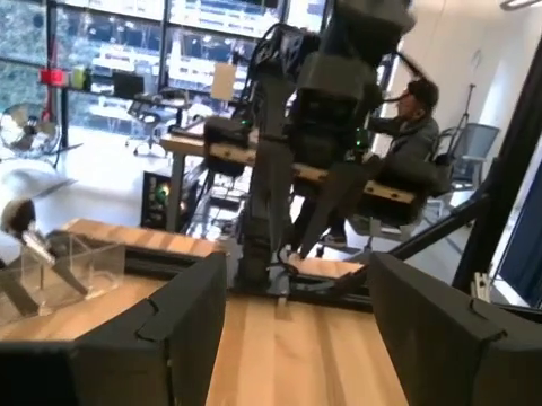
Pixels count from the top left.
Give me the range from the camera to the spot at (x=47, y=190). ~302.2 cm
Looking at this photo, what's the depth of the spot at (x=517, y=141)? ~54.4 cm
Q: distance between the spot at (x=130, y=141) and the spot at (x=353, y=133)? ~407.2 cm
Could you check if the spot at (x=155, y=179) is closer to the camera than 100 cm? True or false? False
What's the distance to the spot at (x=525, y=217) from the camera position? ~266.7 cm
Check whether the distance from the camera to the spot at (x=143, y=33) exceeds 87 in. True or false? True
